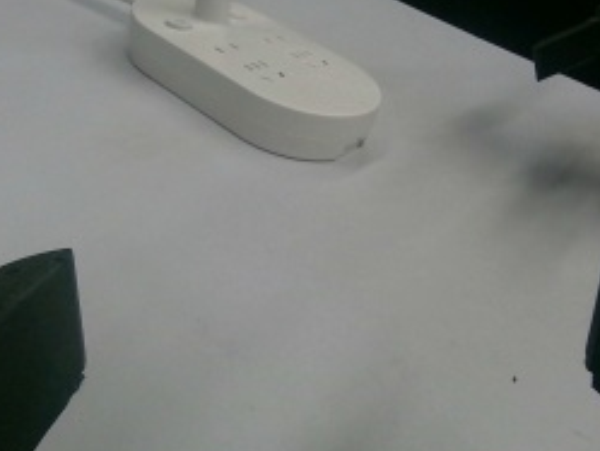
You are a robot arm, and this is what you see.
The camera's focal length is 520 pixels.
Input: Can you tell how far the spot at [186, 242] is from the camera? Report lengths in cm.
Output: ~23 cm
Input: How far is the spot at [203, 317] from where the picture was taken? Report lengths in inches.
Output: ~8 in
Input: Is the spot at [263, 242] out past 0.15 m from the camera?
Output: yes
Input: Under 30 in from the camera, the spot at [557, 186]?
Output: yes
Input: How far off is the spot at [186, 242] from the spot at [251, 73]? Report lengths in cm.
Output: ~12 cm
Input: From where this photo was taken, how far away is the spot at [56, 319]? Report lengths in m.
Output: ~0.08 m
